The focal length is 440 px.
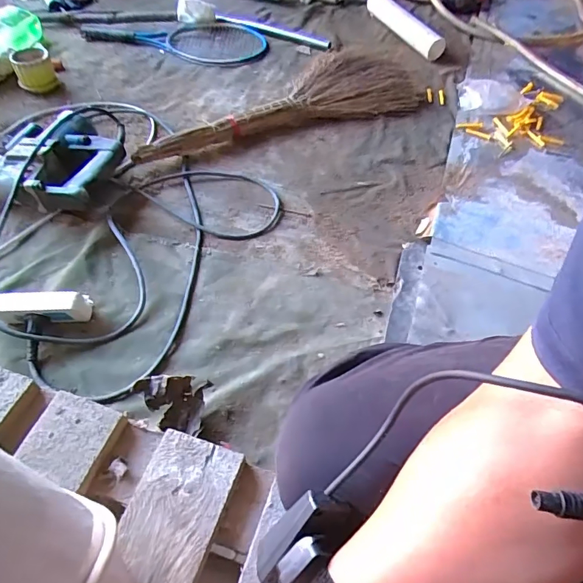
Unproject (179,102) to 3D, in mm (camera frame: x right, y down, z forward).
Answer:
(-278, -467, 1094)

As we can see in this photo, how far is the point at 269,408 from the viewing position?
61.8 centimetres

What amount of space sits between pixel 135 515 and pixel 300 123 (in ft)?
2.838

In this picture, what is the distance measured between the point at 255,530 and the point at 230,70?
3.774ft

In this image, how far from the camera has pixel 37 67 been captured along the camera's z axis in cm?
106.5

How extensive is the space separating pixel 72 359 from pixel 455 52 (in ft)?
4.000

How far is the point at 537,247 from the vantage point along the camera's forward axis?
79.2cm

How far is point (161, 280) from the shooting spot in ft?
2.458

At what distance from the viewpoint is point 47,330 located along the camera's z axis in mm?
661

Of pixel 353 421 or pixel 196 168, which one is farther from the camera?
pixel 196 168

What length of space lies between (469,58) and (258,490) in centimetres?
122.1

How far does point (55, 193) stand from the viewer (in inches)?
30.02

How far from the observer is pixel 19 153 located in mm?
807

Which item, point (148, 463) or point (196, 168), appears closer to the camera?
point (148, 463)

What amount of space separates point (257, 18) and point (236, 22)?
0.298 ft

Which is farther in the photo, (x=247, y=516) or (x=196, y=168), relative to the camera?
(x=196, y=168)

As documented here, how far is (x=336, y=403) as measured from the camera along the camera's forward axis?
332 millimetres

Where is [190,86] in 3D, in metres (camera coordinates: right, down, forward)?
(-0.262, -0.530, 1.145)

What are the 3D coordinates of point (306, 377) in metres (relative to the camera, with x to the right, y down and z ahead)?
(0.022, 0.127, 0.651)

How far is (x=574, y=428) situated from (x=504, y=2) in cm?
161.7

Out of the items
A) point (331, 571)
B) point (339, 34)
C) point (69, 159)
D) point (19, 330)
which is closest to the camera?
point (331, 571)

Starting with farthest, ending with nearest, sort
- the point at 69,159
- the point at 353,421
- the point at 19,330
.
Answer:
1. the point at 69,159
2. the point at 19,330
3. the point at 353,421

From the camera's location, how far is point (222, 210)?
85.6 cm
